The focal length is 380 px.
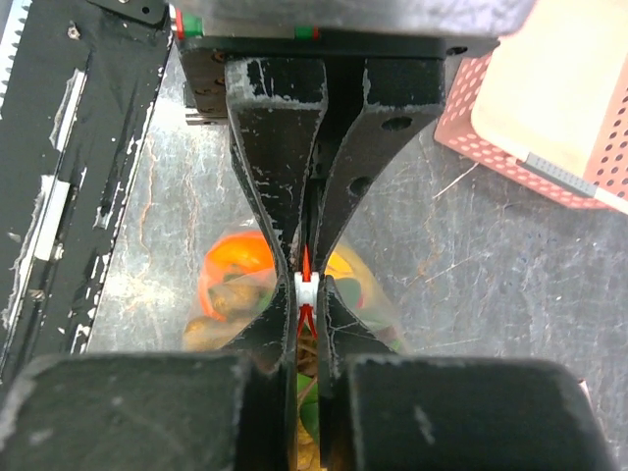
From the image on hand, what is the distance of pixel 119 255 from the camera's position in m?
0.34

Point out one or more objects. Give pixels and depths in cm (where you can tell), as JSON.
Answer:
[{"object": "table", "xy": [471, 265], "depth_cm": 41.5}, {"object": "food", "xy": [235, 263]}]

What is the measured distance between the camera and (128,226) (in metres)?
0.34

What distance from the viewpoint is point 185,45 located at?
0.08 m

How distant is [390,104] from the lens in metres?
0.09

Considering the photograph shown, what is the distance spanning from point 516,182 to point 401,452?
1.504 ft

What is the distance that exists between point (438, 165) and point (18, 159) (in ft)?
1.28

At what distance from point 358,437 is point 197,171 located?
351 mm

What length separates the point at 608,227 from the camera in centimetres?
45.1

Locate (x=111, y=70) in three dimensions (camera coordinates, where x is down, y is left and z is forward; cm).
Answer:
(-14.8, 18.0, 33.7)

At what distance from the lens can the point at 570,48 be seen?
1.419 ft

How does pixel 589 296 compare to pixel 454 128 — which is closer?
pixel 454 128

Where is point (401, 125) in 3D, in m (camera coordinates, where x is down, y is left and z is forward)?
(-0.028, -0.022, 0.096)

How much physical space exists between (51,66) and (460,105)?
0.36m

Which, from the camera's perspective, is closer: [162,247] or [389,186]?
[162,247]

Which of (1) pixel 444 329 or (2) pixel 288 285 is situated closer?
(2) pixel 288 285

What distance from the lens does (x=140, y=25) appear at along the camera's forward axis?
1.119 feet

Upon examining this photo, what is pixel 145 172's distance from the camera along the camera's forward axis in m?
0.35
